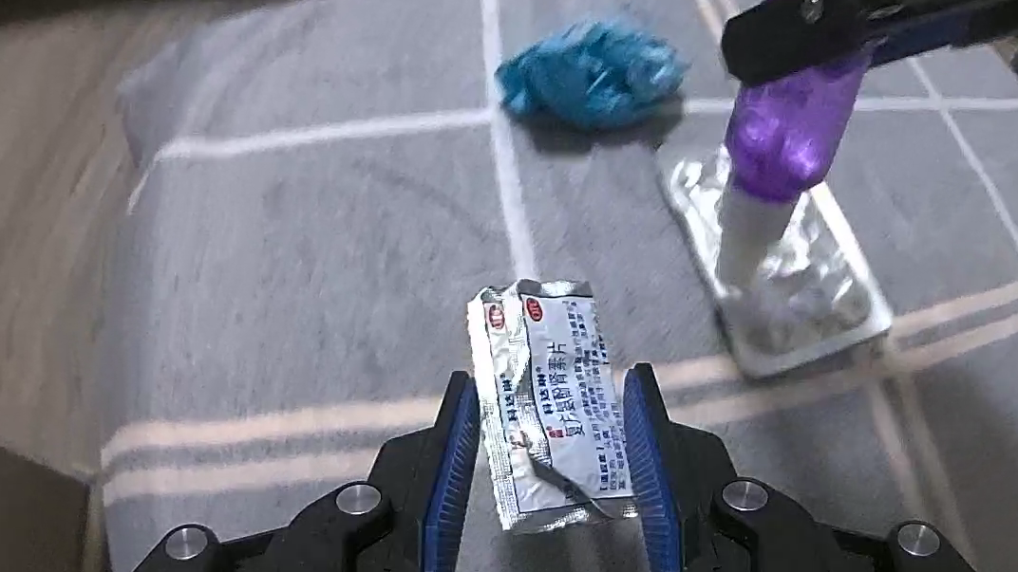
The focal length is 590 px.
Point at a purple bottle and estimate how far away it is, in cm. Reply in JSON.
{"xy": [783, 133], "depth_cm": 14.8}
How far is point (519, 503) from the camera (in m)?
0.114
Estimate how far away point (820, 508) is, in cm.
16.4
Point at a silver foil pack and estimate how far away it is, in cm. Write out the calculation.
Location: (552, 420)
Endpoints: (526, 279), (568, 524)
Size in pixels = √((568 − 526)² + (524 − 279)²) = 249 px
Real size ≈ 5.5 cm
Depth = focal length × real size / size in pixels = 590 × 5.5 / 249 = 13.0 cm
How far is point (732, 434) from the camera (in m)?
0.177
